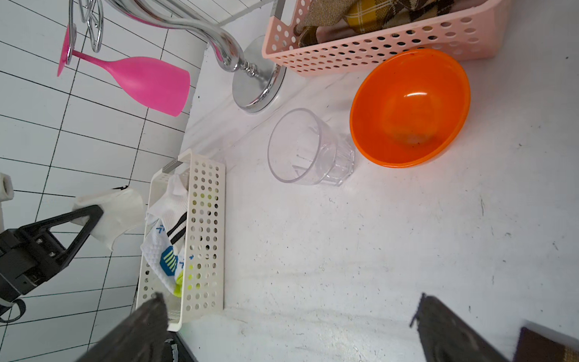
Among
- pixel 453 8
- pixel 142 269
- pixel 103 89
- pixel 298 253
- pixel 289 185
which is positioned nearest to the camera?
pixel 453 8

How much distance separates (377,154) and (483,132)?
0.330ft

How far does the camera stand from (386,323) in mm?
279

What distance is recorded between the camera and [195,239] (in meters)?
0.46

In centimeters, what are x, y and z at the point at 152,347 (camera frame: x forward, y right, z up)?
(8.8, -4.6, -5.2)

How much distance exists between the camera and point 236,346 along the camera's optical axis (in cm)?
43.4

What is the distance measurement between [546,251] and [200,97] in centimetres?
73.7

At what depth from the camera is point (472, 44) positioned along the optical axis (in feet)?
0.75

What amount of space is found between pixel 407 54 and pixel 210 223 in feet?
1.34

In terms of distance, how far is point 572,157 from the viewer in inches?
7.98

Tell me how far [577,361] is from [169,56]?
91.1cm

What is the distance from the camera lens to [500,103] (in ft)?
0.78

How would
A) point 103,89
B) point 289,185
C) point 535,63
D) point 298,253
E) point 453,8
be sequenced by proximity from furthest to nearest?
point 103,89
point 289,185
point 298,253
point 453,8
point 535,63

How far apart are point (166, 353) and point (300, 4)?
2.141ft

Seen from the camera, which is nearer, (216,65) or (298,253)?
(298,253)

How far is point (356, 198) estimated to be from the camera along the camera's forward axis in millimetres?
327

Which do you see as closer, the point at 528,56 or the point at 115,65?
the point at 528,56

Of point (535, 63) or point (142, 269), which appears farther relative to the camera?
point (142, 269)

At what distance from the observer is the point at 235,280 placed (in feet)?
1.53

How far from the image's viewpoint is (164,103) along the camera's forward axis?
1.418 ft

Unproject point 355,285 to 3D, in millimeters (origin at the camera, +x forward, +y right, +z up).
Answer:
(309, 79, -115)

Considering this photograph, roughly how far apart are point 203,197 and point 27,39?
0.52 metres

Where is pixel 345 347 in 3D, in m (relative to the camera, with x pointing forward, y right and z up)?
(0.306, 0.065, -0.180)
